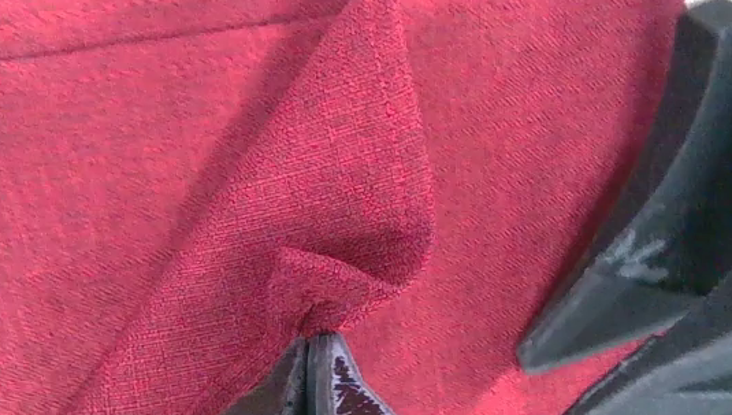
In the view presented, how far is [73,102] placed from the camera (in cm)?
14.1

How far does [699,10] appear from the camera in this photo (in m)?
0.156

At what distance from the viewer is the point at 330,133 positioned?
5.96 inches

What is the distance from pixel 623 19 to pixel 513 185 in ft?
0.197

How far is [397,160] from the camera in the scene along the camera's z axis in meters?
0.153

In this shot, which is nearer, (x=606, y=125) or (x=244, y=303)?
(x=244, y=303)

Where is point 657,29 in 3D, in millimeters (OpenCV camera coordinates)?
(92, -56, 192)

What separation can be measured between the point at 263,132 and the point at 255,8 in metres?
0.033

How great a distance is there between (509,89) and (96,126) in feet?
0.386

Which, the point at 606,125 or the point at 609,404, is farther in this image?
the point at 606,125

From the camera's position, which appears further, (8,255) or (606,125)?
(606,125)

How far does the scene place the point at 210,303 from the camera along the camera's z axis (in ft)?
0.504

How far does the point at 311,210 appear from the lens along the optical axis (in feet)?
0.504

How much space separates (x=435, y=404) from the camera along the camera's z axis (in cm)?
19.2

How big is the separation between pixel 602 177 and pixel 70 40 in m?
0.164

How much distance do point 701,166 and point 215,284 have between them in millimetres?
137

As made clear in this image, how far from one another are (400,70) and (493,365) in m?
0.106

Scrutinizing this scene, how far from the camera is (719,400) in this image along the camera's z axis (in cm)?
14.6

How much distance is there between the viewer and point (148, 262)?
6.04 inches

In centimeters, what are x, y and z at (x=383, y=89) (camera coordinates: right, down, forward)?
(0.4, -2.9, 15.1)

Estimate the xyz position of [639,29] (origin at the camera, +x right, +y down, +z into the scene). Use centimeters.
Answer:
(8.6, -5.5, 19.0)
